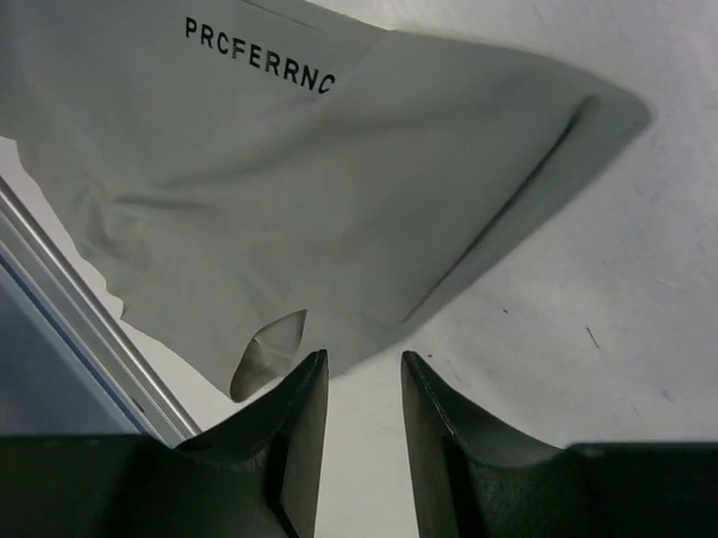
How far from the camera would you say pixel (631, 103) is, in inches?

~4.9 in

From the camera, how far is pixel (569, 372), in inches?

~6.7 in

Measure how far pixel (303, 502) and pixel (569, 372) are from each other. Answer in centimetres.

~11.8 cm

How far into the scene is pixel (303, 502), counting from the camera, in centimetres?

~9.5 cm

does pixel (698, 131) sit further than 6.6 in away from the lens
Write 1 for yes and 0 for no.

0

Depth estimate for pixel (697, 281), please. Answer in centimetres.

~13.6 cm

